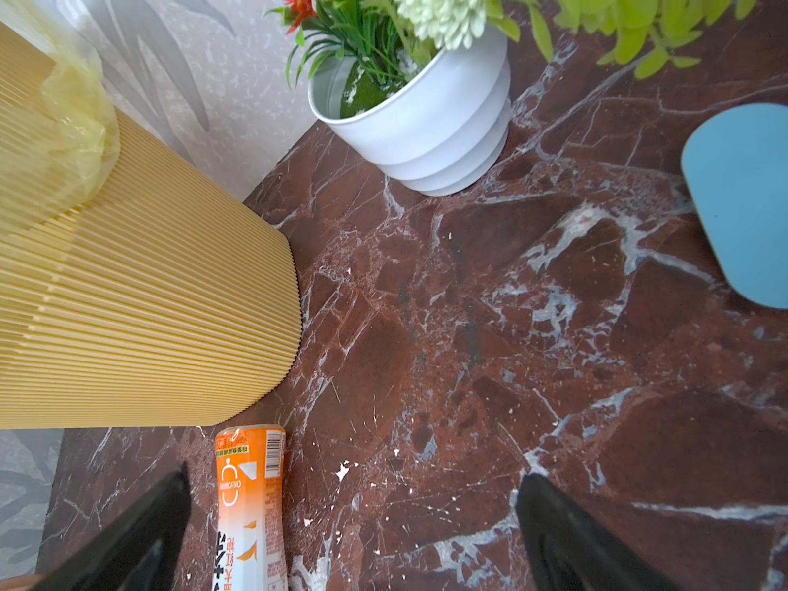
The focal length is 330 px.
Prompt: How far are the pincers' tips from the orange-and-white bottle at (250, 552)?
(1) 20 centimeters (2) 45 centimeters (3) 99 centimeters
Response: 1

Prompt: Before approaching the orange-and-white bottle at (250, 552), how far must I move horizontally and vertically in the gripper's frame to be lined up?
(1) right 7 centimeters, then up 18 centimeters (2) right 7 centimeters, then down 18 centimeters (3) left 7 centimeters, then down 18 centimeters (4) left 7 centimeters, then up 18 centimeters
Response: 3

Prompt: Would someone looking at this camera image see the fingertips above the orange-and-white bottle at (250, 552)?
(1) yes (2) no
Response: 1

